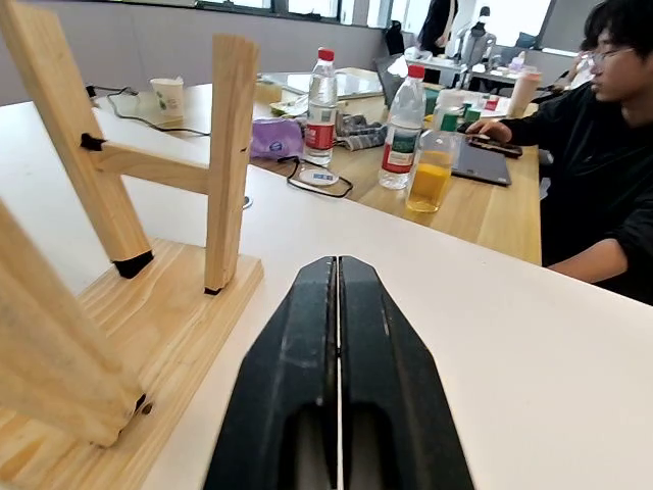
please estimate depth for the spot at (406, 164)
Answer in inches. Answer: approximately 24.4 inches
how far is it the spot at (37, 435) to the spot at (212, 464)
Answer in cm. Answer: approximately 23.8 centimetres
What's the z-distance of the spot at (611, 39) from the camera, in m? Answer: approximately 0.720 metres
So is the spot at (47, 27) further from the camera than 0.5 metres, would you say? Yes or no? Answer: no
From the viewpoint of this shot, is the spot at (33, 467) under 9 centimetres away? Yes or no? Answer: no
